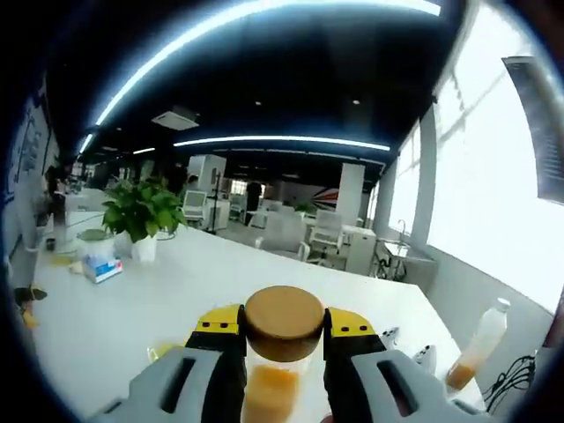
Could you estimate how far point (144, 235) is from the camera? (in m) ~0.52m
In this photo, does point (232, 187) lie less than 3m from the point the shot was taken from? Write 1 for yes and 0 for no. 0
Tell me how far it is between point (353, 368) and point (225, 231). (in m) ~4.50m
